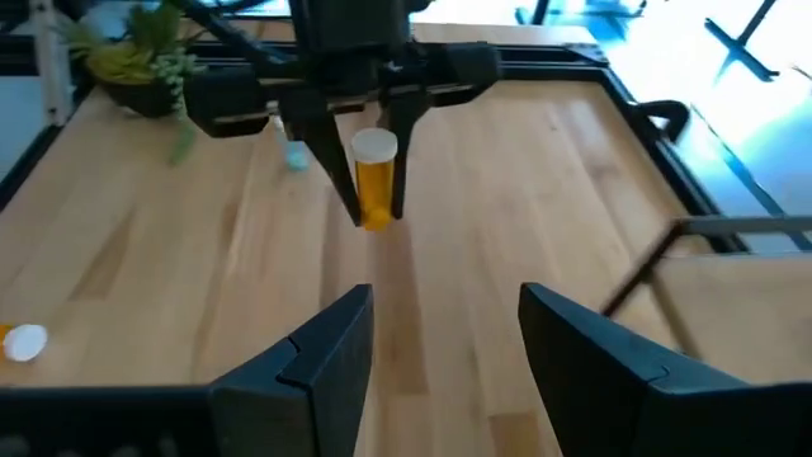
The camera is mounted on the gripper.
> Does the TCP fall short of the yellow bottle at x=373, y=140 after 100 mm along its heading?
Yes.
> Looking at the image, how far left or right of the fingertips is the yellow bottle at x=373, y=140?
Left: 1.4 in.
